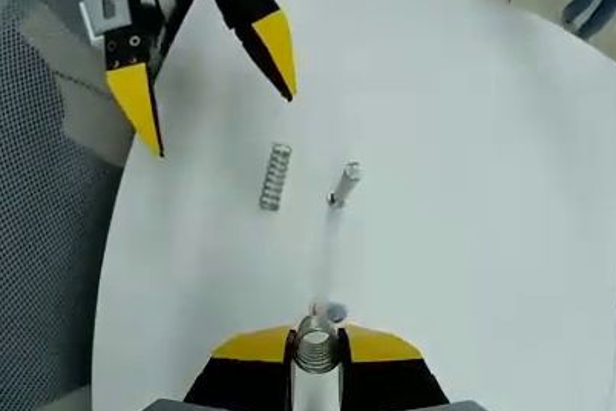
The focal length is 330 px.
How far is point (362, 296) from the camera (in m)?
0.233
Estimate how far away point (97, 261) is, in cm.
26.1
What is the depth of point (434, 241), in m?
0.253
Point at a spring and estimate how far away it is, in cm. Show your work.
Pixel: (270, 197)
Opposite edges: (267, 209), (283, 144)
Apparent size = √((283 - 267)² + (209 - 144)²) = 67 px
Actual size ≈ 5.4 cm
Distance = focal length · actual size / apparent size = 330 · 5.4 / 67 = 26.6 cm
